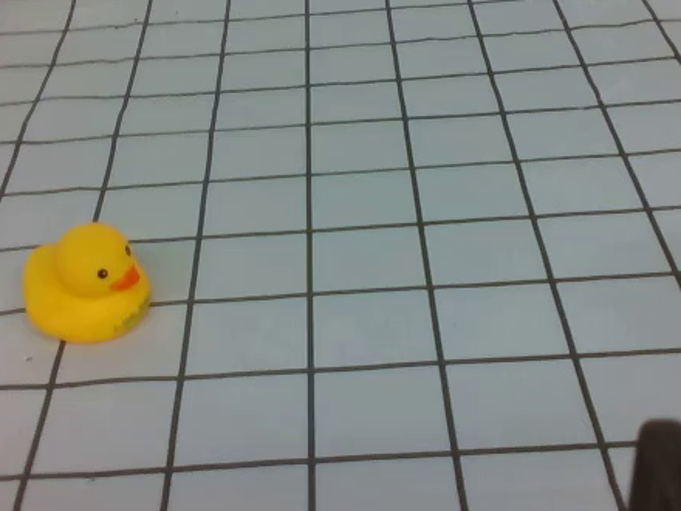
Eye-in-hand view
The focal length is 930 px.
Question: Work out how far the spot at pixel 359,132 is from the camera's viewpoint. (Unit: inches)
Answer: Approximately 16.9 inches

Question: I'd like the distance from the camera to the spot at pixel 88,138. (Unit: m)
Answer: Approximately 0.431 meters

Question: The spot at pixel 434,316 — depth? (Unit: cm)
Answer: Approximately 34.5 centimeters

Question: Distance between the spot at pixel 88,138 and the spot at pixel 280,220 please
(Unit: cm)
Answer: Approximately 11.0 centimeters

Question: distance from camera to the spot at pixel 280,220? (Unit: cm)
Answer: Approximately 38.5 centimeters

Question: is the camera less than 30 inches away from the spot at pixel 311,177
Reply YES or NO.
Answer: YES

